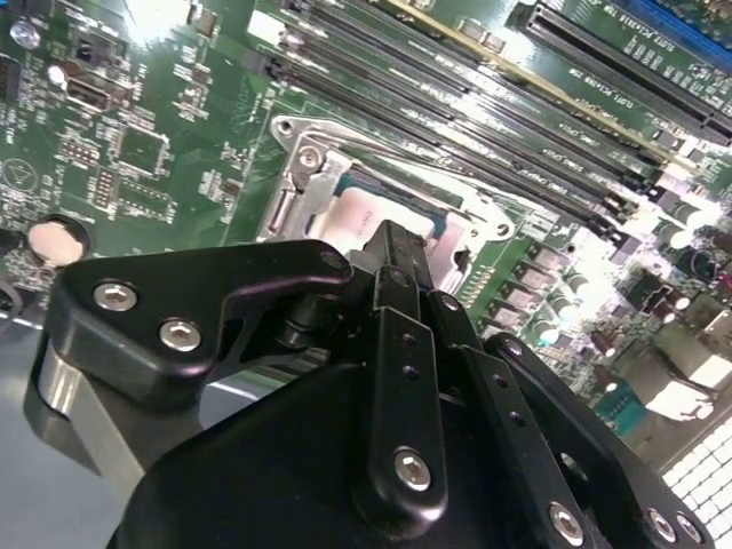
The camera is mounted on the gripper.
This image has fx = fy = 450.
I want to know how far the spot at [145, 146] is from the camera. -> It's about 16.7 cm away.
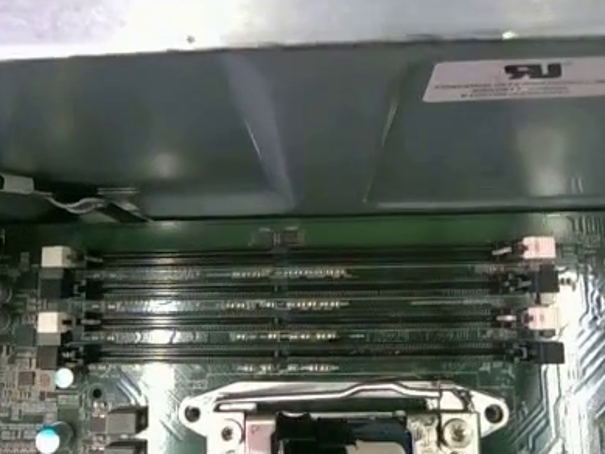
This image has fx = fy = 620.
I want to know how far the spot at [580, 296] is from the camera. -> It's about 20.0 cm away.
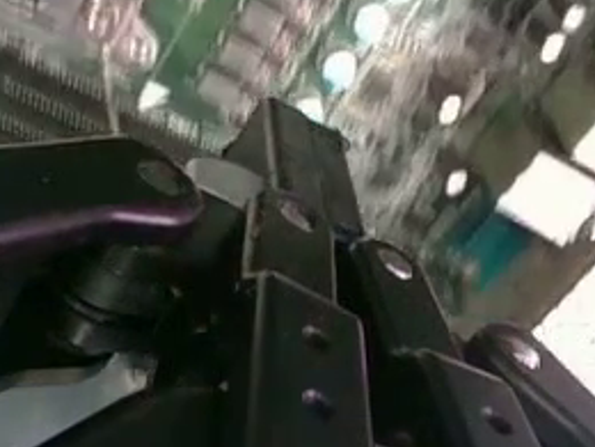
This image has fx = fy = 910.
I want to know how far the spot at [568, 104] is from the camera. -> It's about 23.0 cm away.
